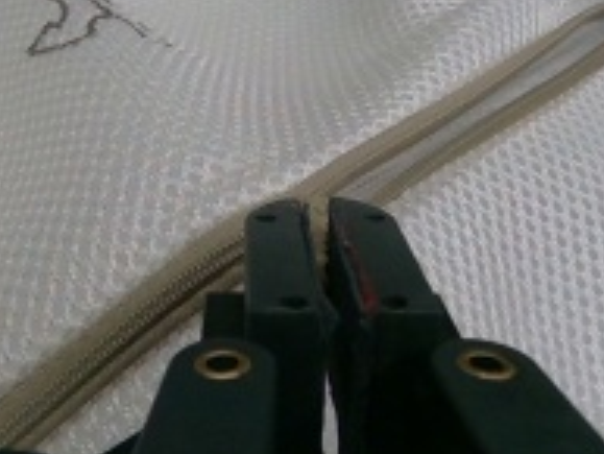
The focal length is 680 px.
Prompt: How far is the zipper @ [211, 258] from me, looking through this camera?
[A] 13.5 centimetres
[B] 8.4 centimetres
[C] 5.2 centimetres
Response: [A] 13.5 centimetres

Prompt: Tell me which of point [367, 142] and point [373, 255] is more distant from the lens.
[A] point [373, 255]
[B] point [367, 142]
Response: [B] point [367, 142]

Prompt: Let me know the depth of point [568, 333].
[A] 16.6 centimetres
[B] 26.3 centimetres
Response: [A] 16.6 centimetres

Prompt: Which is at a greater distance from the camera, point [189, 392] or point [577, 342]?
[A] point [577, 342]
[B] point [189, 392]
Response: [A] point [577, 342]

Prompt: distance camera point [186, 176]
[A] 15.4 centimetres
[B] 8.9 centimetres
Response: [A] 15.4 centimetres

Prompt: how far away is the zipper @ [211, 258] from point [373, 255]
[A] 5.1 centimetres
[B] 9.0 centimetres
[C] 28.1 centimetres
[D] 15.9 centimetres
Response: [A] 5.1 centimetres

